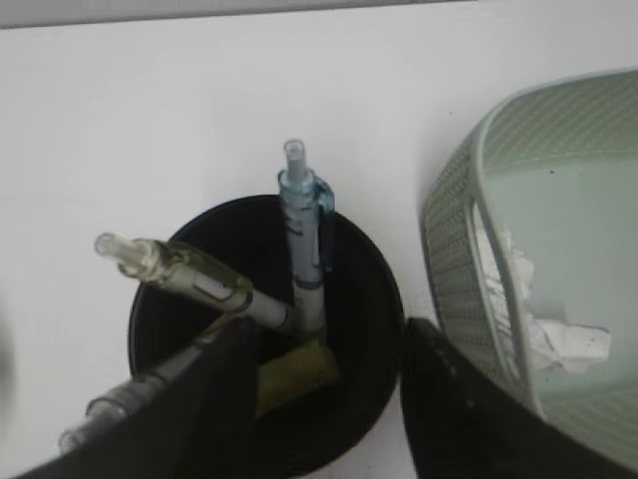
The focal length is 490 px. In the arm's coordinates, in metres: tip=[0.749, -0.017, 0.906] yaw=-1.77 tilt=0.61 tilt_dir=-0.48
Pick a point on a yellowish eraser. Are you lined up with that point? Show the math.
Yellowish eraser: pixel (294, 370)
Where the gripper would land if it went straight down: (290, 351)
Offset right in the picture ≈ 0.001 m
Offset up in the picture ≈ -0.007 m
Picture right, in the arm's axes = (cos(yaw), sin(yaw)) = (cos(-1.77), sin(-1.77)) = (-0.198, -0.980)
Picture up, in the arm's axes = (-sin(yaw), cos(yaw)) = (0.980, -0.198)
Move = offset right · picture right + offset up · picture up = 0.001 · (-0.198, -0.980) + (-0.007) · (0.980, -0.198) = (-0.007, 0.000) m
New position = tip + move = (0.749, -0.017) + (-0.007, 0.000) = (0.742, -0.017) m
Length of the move = √((-0.007)² + 0.000²) = 0.007 m
Lined up (within 0.02 m)? 0.007 < 0.02, so yes
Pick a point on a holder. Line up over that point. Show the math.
Holder: pixel (391, 289)
Where the gripper would land if it went straight down: (290, 351)
Offset right in the picture ≈ 0.026 m
Offset up in the picture ≈ 0.022 m
Picture right, in the arm's axes = (cos(yaw), sin(yaw)) = (cos(-1.77), sin(-1.77)) = (-0.198, -0.980)
Picture up, in the arm's axes = (-sin(yaw), cos(yaw)) = (0.980, -0.198)
Move = offset right · picture right + offset up · picture up = 0.026 · (-0.198, -0.980) + 0.022 · (0.980, -0.198) = (0.016, -0.030) m
New position = tip + move = (0.749, -0.017) + (0.016, -0.030) = (0.765, -0.047) m
Length of the move = √(0.016² + (-0.030)²) = 0.034 m
Already lined up (within 0.02 m)? 0.034 ≥ 0.02, so no
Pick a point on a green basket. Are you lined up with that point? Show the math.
Green basket: pixel (459, 250)
Where the gripper would land if it went straight down: (290, 351)
Offset right in the picture ≈ 0.070 m
Offset up in the picture ≈ 0.042 m
Picture right, in the arm's axes = (cos(yaw), sin(yaw)) = (cos(-1.77), sin(-1.77)) = (-0.198, -0.980)
Picture up, in the arm's axes = (-sin(yaw), cos(yaw)) = (0.980, -0.198)
Move = offset right · picture right + offset up · picture up = 0.070 · (-0.198, -0.980) + 0.042 · (0.980, -0.198) = (0.027, -0.077) m
New position = tip + move = (0.749, -0.017) + (0.027, -0.077) = (0.776, -0.094) m
Length of the move = √(0.027² + (-0.077)²) = 0.082 m
Lined up (within 0.02 m)? 0.082 ≥ 0.02, so no
